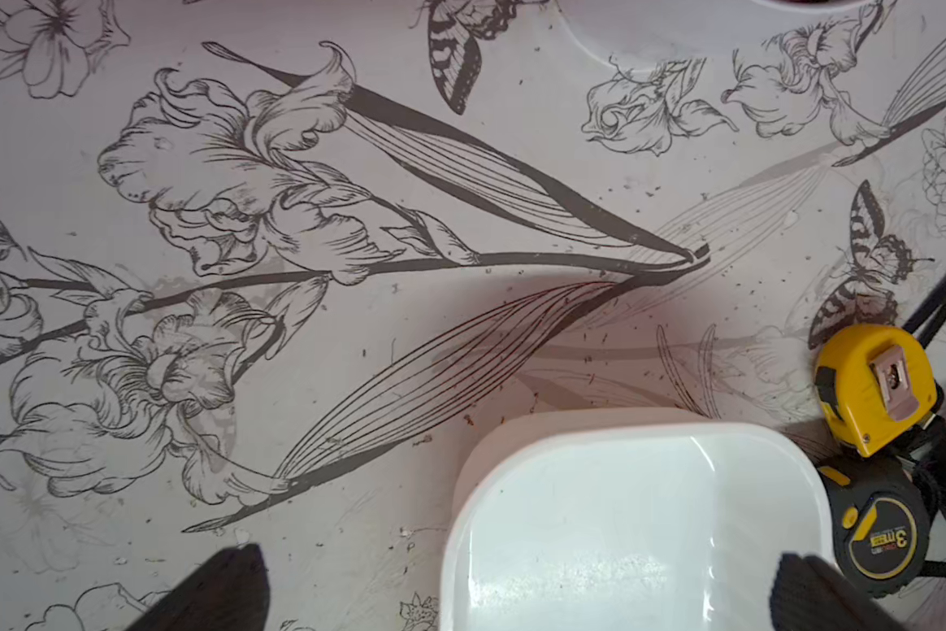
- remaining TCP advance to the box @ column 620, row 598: 11.8 centimeters
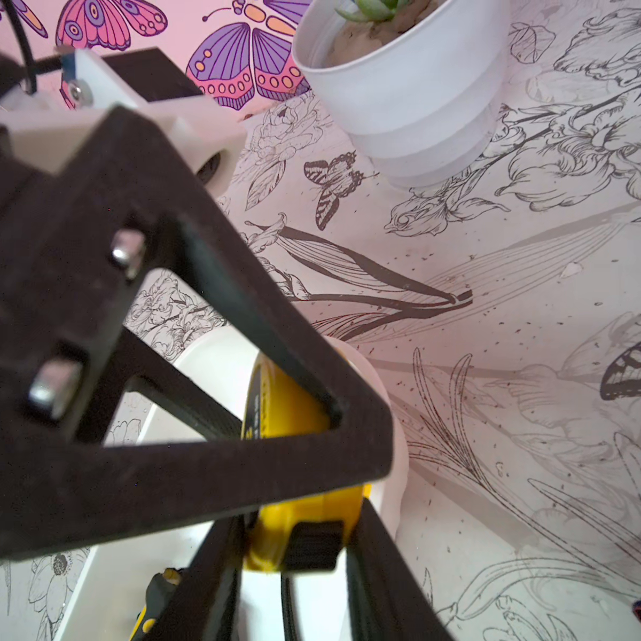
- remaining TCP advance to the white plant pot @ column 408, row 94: 17.1 centimeters
